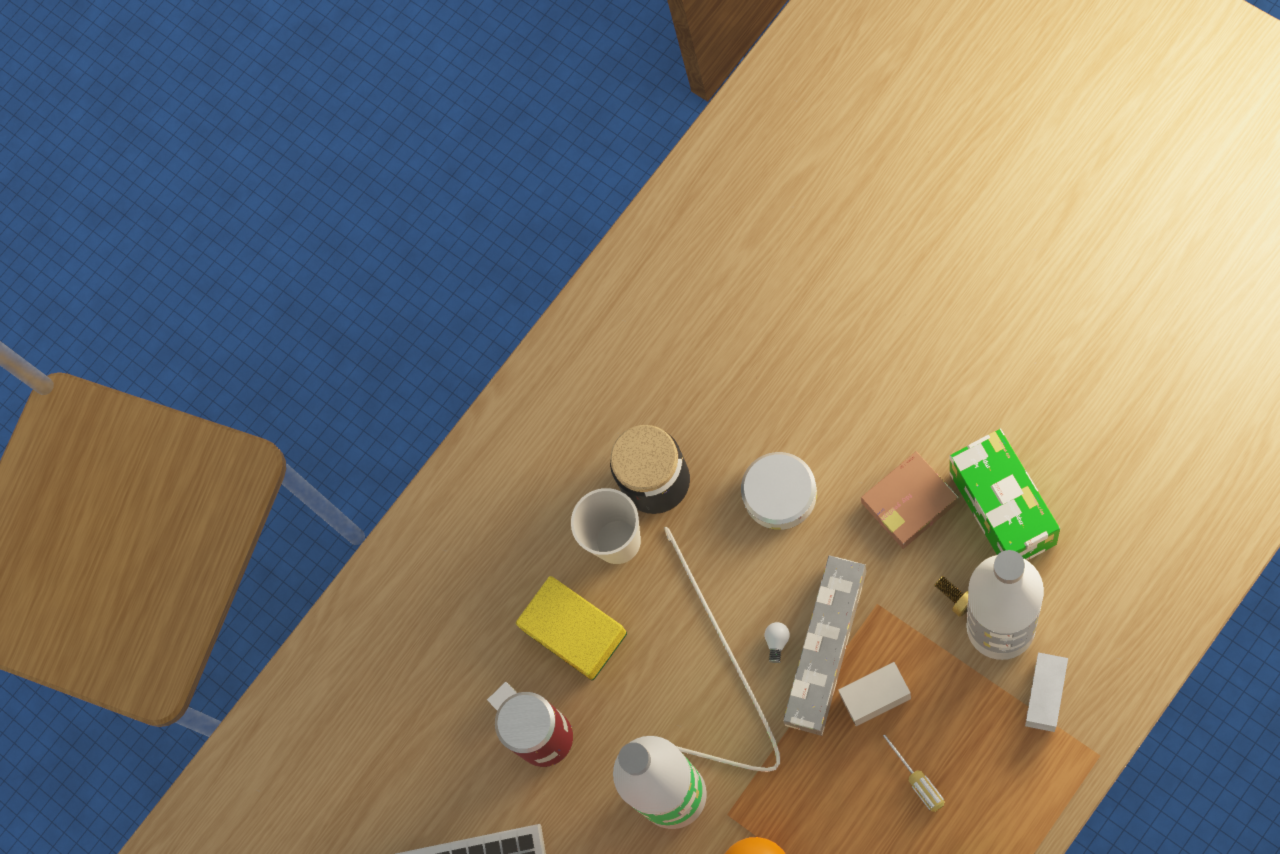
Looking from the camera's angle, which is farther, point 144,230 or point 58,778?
point 144,230

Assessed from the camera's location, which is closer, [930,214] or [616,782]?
[616,782]

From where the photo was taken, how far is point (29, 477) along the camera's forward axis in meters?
2.997

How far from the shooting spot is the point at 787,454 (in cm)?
231.7

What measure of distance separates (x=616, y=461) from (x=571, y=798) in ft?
1.249

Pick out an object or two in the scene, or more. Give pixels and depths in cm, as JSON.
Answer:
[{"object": "bottle", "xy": [1004, 605], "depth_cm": 204.5}, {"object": "block", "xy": [875, 694], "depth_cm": 221.6}]

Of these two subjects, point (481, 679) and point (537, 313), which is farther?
point (537, 313)

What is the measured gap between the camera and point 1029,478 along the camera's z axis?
222.5 centimetres

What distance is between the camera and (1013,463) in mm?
2233

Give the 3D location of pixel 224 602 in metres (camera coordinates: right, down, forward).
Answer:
(-0.594, 0.251, 2.901)

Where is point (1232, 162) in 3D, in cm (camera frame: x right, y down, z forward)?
(69.4, -31.0, 237.8)

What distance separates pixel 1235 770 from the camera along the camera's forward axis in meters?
3.077

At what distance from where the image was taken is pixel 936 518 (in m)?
2.292

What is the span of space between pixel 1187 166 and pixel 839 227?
41.3 cm

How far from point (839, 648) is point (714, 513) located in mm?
224

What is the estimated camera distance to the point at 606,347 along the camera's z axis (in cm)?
242.3

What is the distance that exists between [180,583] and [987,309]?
1251 millimetres

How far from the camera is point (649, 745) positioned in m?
2.056
